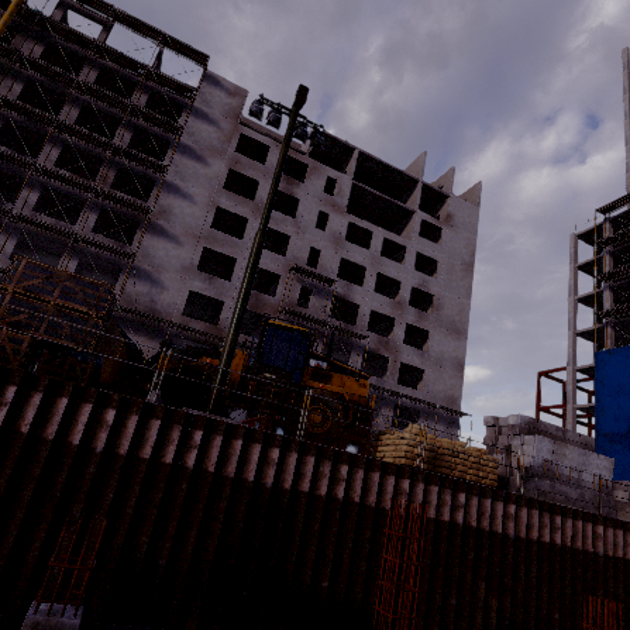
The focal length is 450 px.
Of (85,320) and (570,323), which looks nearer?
(85,320)

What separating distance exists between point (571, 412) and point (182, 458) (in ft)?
145

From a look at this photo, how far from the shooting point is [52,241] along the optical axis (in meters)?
33.0

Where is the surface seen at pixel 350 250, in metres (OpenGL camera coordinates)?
(3.39, 6.09, -43.27)

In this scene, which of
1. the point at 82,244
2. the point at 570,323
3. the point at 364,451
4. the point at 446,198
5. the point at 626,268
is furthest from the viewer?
the point at 446,198

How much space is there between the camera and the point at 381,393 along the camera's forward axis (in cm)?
4042

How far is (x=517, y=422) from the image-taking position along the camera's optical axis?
54.5 ft

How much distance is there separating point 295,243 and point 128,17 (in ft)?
75.3

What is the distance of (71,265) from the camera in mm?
33105

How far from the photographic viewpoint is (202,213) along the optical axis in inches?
1505

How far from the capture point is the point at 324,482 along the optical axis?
11.6 metres

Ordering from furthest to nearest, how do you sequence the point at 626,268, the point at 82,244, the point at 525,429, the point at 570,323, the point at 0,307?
the point at 570,323 > the point at 626,268 > the point at 82,244 > the point at 525,429 > the point at 0,307

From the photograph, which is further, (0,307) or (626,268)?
(626,268)

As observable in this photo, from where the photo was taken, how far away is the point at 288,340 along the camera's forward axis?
1768 centimetres

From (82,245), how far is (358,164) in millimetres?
28917

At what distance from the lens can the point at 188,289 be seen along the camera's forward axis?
36021mm

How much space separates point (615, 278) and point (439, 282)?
17.0m

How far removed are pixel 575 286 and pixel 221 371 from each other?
159 feet

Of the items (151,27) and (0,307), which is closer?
(0,307)

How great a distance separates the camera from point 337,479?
11.9 meters

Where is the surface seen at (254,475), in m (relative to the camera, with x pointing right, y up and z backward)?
(-1.49, -3.98, -10.98)

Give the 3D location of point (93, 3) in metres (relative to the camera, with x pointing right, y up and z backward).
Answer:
(-18.14, 25.47, -38.46)

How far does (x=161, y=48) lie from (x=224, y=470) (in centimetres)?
4227
